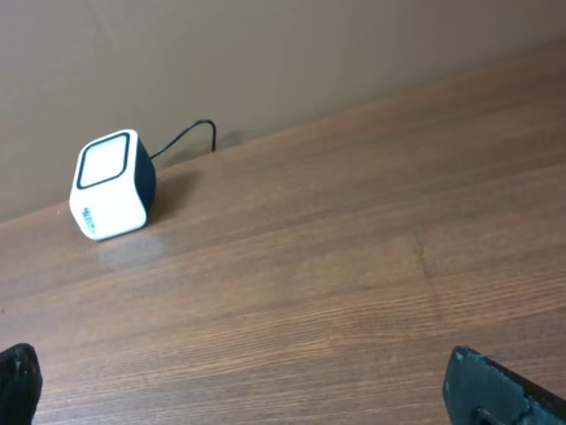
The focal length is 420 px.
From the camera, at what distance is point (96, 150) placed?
1.742 feet

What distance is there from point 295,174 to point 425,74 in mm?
263

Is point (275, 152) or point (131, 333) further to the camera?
point (275, 152)

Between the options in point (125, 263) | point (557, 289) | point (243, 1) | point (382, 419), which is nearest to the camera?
point (382, 419)

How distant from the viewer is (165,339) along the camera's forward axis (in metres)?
0.34

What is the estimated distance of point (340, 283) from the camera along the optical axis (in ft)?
1.09

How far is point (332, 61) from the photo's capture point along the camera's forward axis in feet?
1.93

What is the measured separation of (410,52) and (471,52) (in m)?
0.08

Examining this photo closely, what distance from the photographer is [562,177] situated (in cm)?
35.6

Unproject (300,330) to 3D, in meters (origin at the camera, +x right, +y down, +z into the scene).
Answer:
(0.012, 0.085, 0.306)

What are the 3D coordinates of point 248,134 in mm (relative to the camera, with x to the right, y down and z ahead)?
(-54, -119, 639)

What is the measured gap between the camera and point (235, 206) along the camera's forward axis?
47.7cm

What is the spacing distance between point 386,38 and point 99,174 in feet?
1.36

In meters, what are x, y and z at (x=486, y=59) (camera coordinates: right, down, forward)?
(0.273, -0.208, 0.594)

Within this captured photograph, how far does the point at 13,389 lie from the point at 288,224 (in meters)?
0.34

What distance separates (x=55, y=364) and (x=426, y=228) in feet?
1.11

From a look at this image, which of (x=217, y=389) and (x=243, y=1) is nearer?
(x=217, y=389)

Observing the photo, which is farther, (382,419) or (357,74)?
(357,74)

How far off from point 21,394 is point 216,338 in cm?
24.8

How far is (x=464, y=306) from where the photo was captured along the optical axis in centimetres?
28.4

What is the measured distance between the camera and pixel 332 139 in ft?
1.75

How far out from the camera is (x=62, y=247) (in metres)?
0.53

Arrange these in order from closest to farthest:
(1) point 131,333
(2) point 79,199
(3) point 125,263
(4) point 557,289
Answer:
(4) point 557,289 → (1) point 131,333 → (3) point 125,263 → (2) point 79,199
